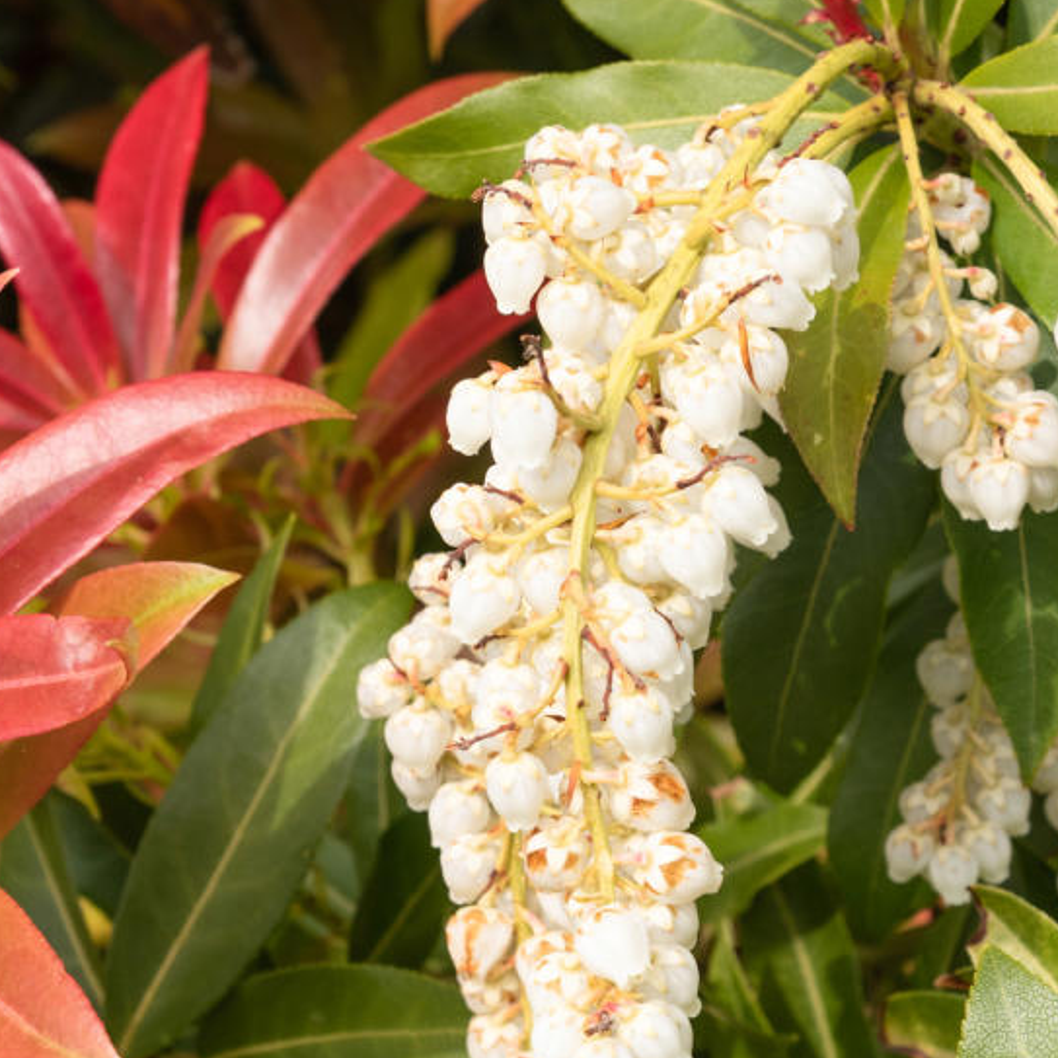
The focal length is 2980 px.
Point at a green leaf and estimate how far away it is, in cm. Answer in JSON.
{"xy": [242, 819], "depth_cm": 32.5}
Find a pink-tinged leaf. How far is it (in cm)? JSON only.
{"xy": [61, 501], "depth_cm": 30.0}
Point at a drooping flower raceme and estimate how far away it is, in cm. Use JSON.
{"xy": [595, 626], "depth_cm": 25.7}
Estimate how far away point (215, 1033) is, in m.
0.329
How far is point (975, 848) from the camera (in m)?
0.302
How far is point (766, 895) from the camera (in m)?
0.353
